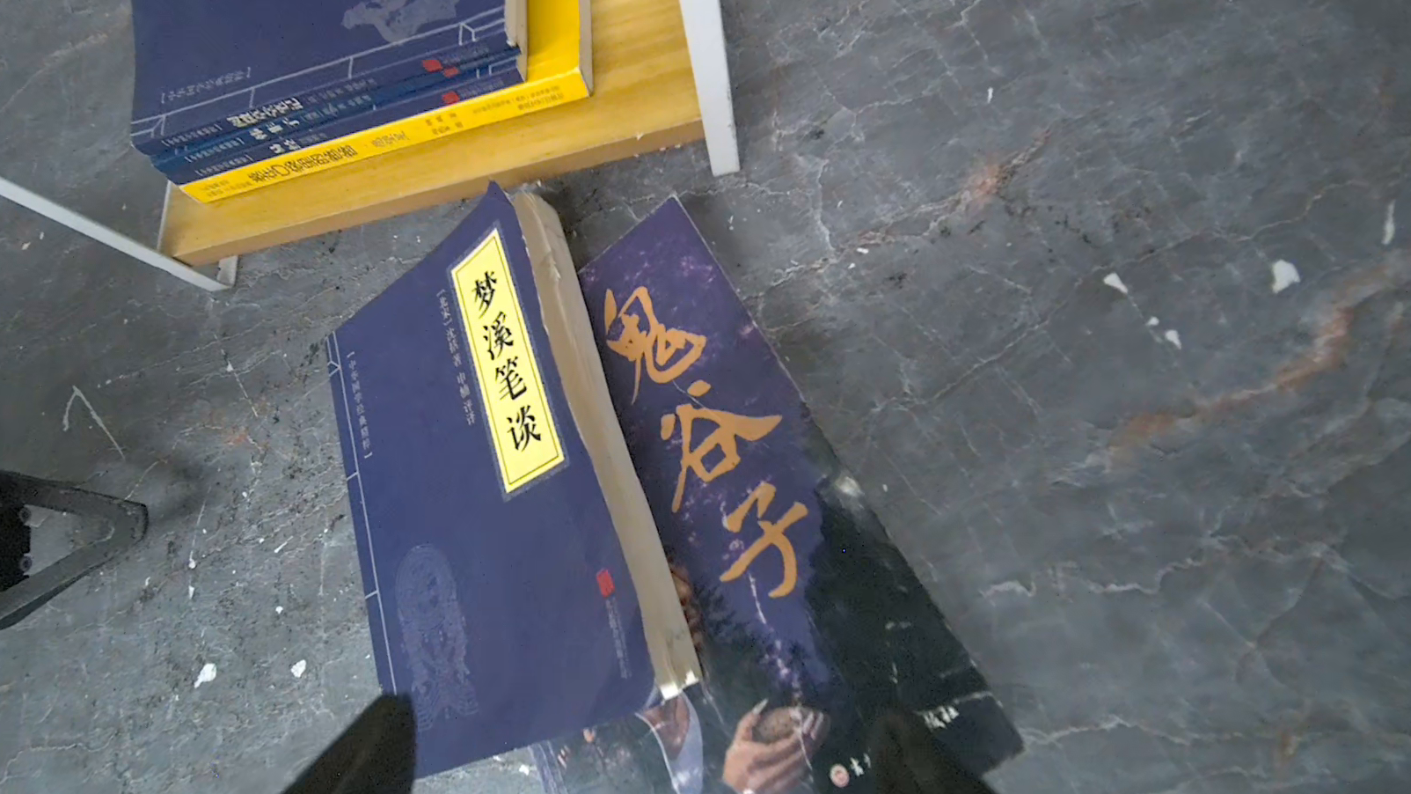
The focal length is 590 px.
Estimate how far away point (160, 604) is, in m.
0.292
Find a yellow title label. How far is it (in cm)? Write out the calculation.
Pixel: (499, 337)
Endpoints: (474, 250), (536, 478)
Size in pixels = √((536 - 474)² + (478 - 250)²) = 236 px
True size ≈ 9.0 cm
Depth = focal length × true size / size in pixels = 590 × 9.0 / 236 = 22.5 cm
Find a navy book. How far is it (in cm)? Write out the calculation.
Pixel: (522, 601)
Endpoints: (411, 270), (559, 735)
Size in pixels = √((559 - 411)² + (735 - 270)²) = 488 px
True size ≈ 18.1 cm
Depth = focal length × true size / size in pixels = 590 × 18.1 / 488 = 21.9 cm
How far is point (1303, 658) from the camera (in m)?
0.173
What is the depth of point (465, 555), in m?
0.225
